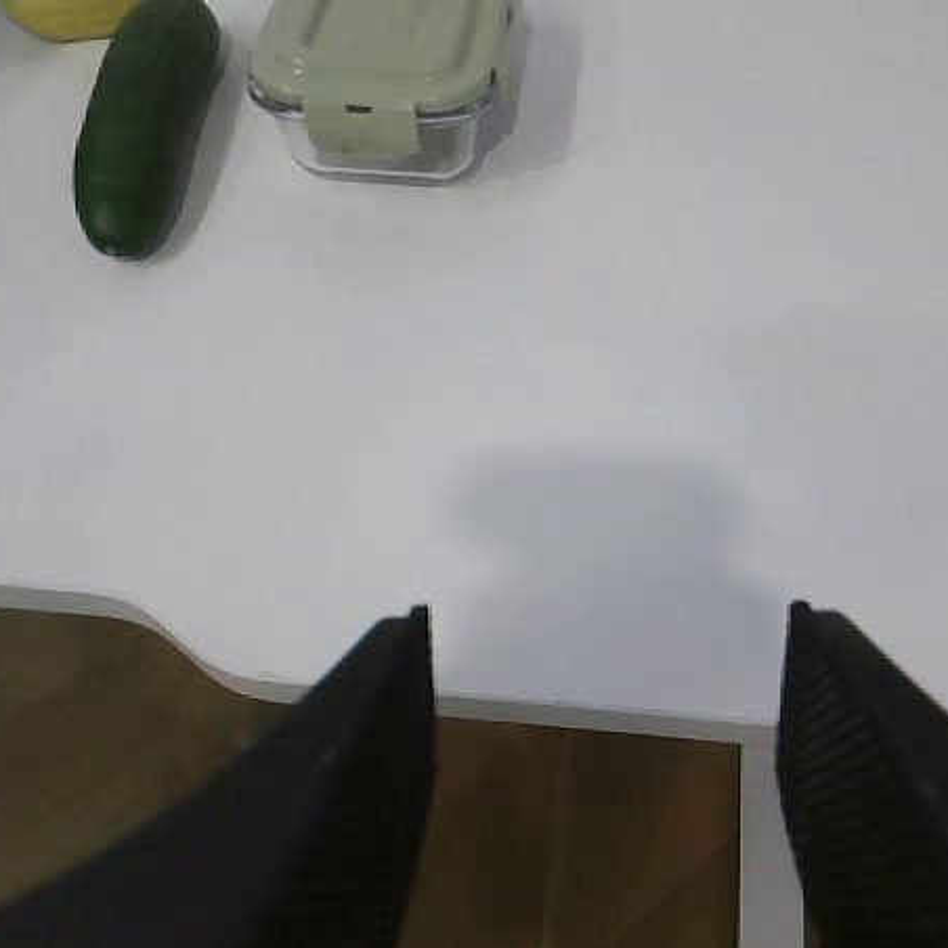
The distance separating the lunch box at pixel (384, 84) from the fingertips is 36.1 centimetres.
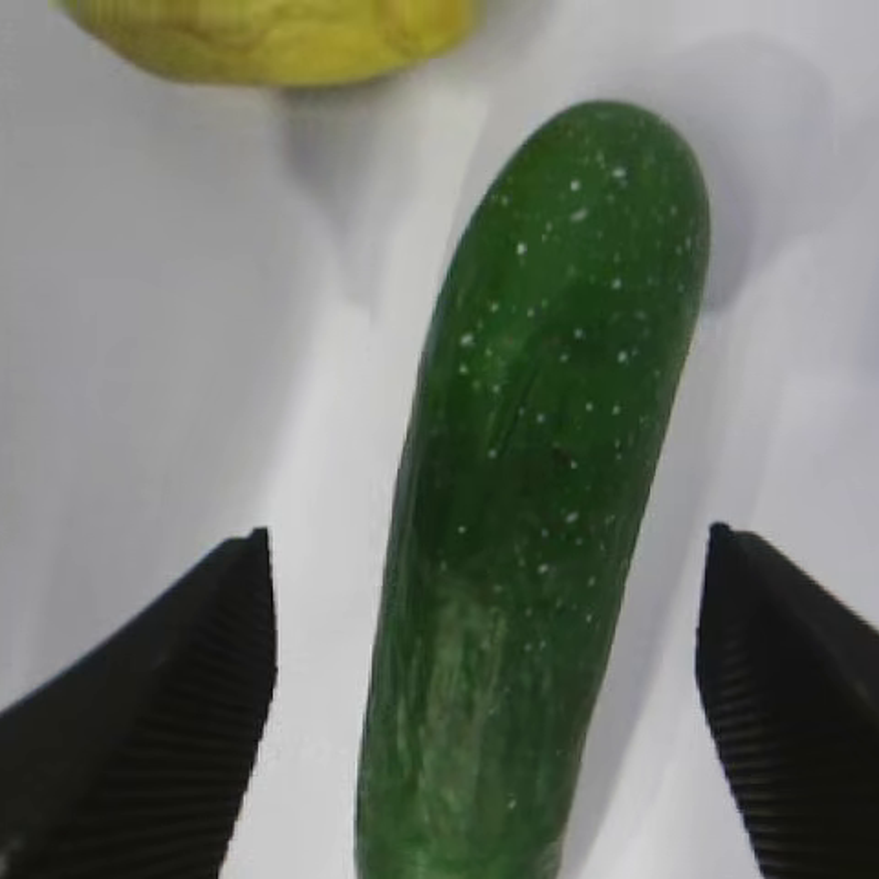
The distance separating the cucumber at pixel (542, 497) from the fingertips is 2.7 centimetres.
